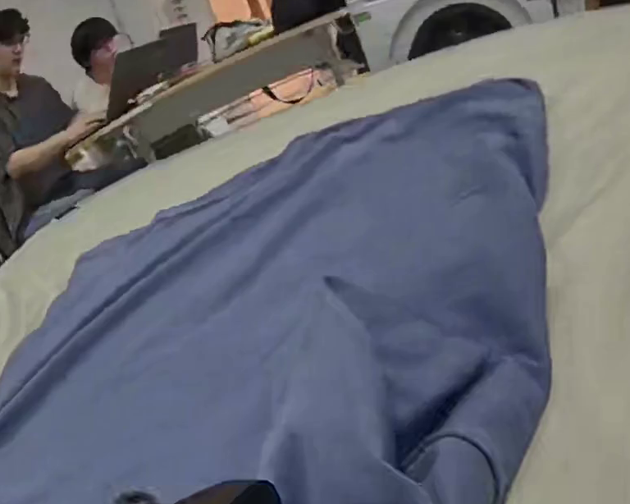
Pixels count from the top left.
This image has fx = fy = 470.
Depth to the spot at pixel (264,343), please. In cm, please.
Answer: 26.6cm
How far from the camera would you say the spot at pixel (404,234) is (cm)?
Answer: 28.0cm
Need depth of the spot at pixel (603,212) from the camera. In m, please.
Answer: 0.225m
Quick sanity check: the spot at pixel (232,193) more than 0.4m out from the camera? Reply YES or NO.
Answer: YES
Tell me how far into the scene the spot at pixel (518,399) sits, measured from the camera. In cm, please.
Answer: 14.9cm
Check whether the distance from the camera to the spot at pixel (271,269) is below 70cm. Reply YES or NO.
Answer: YES
